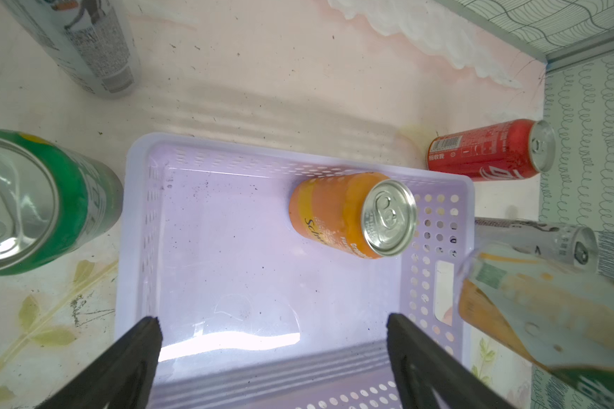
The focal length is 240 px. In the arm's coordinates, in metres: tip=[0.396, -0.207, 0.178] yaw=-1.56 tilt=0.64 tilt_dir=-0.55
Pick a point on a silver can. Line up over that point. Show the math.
Silver can: pixel (76, 23)
Spot straight below the gripper: (216, 257)
Error right in the picture: about -0.087 m
Error up in the picture: about 0.135 m
Picture right, in the arm's axes = (cos(yaw), sin(yaw)) = (cos(-1.56), sin(-1.56)) = (0.011, -1.000)
Picture up, in the arm's axes = (-sin(yaw), cos(yaw)) = (1.000, 0.011)
Move = error right * picture right + error up * picture up = -0.087 * (0.011, -1.000) + 0.135 * (1.000, 0.011) = (0.134, 0.088) m
Target = tip + move = (0.396, -0.207) + (0.134, 0.088) = (0.530, -0.119) m
Length of the move = sqrt(0.134^2 + 0.088^2) = 0.160 m
Already lined up (within 0.02 m)? 0.160 >= 0.02, so no
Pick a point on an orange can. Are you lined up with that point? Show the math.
Orange can: pixel (356, 212)
Spot straight below the gripper: (216, 257)
Error right in the picture: about 0.080 m
Error up in the picture: about 0.043 m
Picture right, in the arm's axes = (cos(yaw), sin(yaw)) = (cos(-1.56), sin(-1.56)) = (0.011, -1.000)
Picture up, in the arm's axes = (-sin(yaw), cos(yaw)) = (1.000, 0.011)
Move = error right * picture right + error up * picture up = 0.080 * (0.011, -1.000) + 0.043 * (1.000, 0.011) = (0.044, -0.080) m
Target = tip + move = (0.396, -0.207) + (0.044, -0.080) = (0.440, -0.287) m
Length of the move = sqrt(0.044^2 + (-0.080)^2) = 0.091 m
Lined up (within 0.02 m)? 0.091 >= 0.02, so no
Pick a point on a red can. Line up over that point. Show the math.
Red can: pixel (506, 151)
Spot straight below the gripper: (216, 257)
Error right in the picture: about 0.301 m
Error up in the picture: about 0.105 m
Picture right, in the arm's axes = (cos(yaw), sin(yaw)) = (cos(-1.56), sin(-1.56)) = (0.011, -1.000)
Picture up, in the arm's axes = (-sin(yaw), cos(yaw)) = (1.000, 0.011)
Move = error right * picture right + error up * picture up = 0.301 * (0.011, -1.000) + 0.105 * (1.000, 0.011) = (0.108, -0.300) m
Target = tip + move = (0.396, -0.207) + (0.108, -0.300) = (0.504, -0.507) m
Length of the move = sqrt(0.108^2 + (-0.300)^2) = 0.319 m
Already lined up (within 0.02 m)? 0.319 >= 0.02, so no
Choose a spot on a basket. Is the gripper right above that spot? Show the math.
Basket: pixel (271, 308)
Spot straight below the gripper: (216, 257)
Error right in the picture: about 0.061 m
Error up in the picture: about -0.057 m
Picture right, in the arm's axes = (cos(yaw), sin(yaw)) = (cos(-1.56), sin(-1.56)) = (0.011, -1.000)
Picture up, in the arm's axes = (-sin(yaw), cos(yaw)) = (1.000, 0.011)
Move = error right * picture right + error up * picture up = 0.061 * (0.011, -1.000) + (-0.057) * (1.000, 0.011) = (-0.056, -0.062) m
Target = tip + move = (0.396, -0.207) + (-0.056, -0.062) = (0.340, -0.269) m
Length of the move = sqrt((-0.056)^2 + (-0.062)^2) = 0.084 m
Lined up (within 0.02 m)? 0.084 >= 0.02, so no
